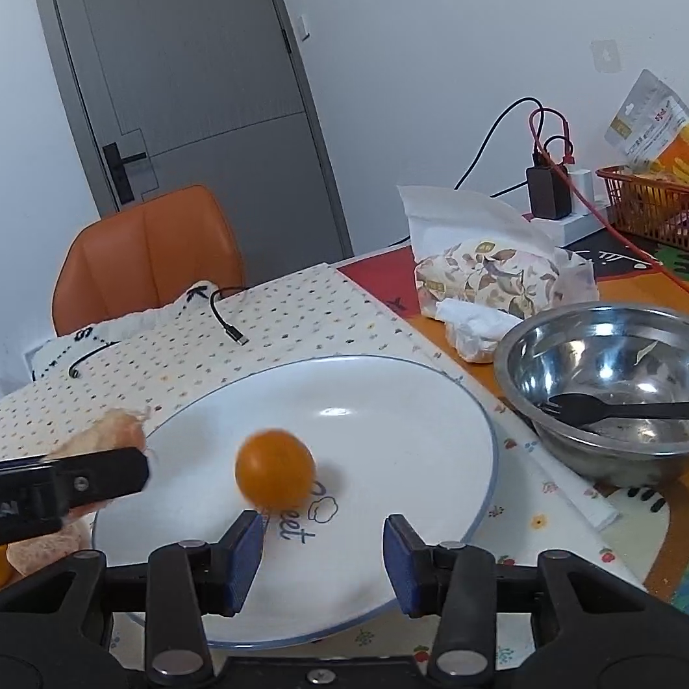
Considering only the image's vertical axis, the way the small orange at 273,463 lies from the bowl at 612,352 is down.
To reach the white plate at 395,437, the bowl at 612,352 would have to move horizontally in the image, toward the left.
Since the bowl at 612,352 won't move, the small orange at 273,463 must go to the right in the image to meet it.
